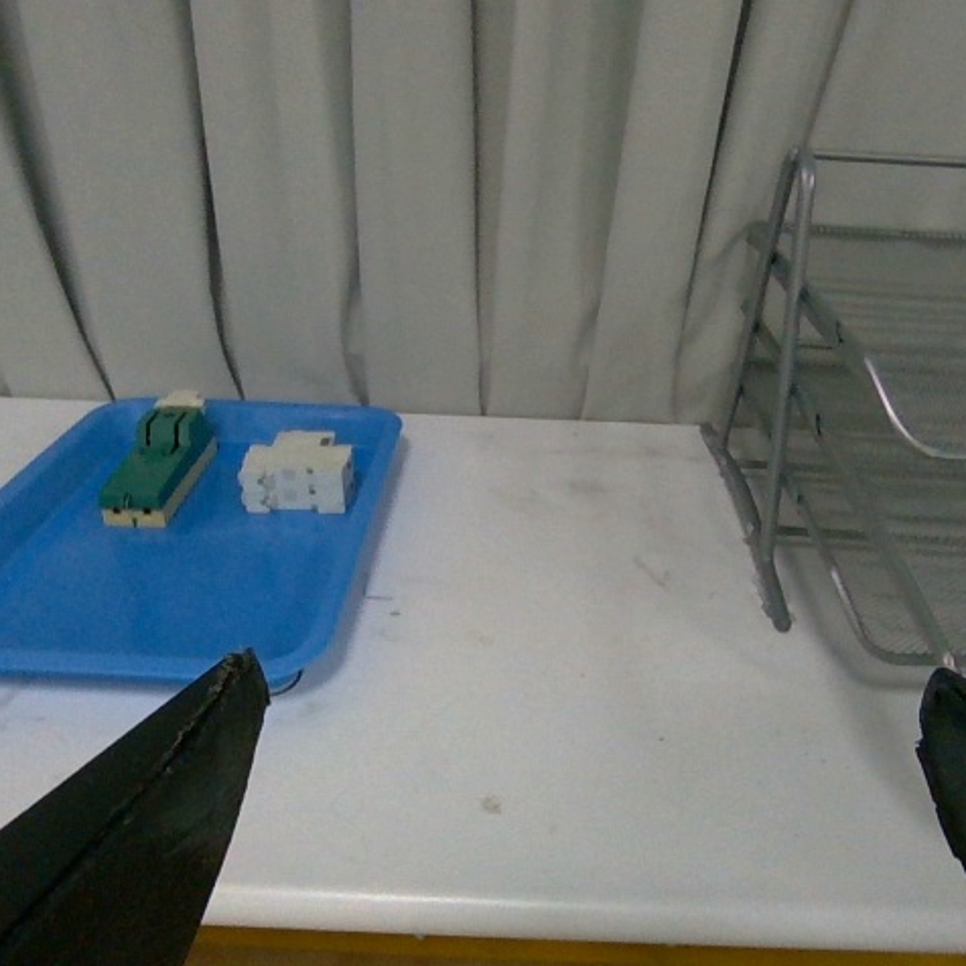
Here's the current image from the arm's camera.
Does the width of the white block exceed 5 centimetres?
Yes
Could you estimate how far the white block is from the camera in cm? Roughly is fine.
Maybe 59 centimetres.
What distance is the green switch from the camera at in cm? Roughly is fine.
It's about 60 centimetres away.
How far away from the viewer does the white worktop sit in cm? Roughly is fine.
The white worktop sits about 48 centimetres away.
